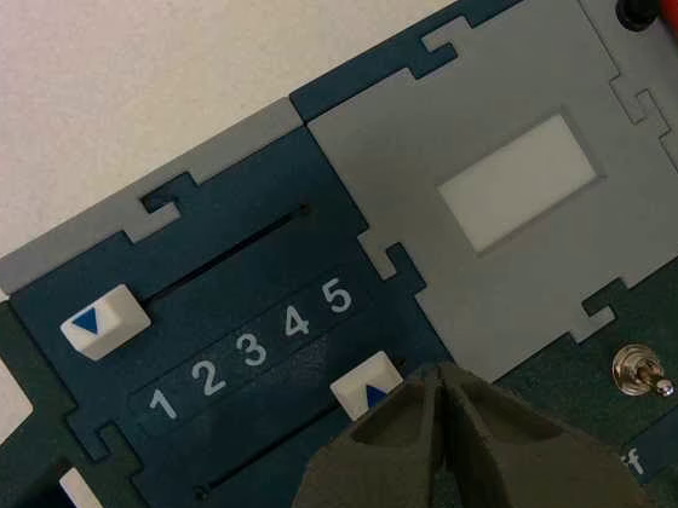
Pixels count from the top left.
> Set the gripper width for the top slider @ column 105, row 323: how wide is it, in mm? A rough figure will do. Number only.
13
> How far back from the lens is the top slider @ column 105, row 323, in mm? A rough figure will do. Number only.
135
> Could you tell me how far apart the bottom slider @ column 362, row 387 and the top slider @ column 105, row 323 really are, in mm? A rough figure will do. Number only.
69
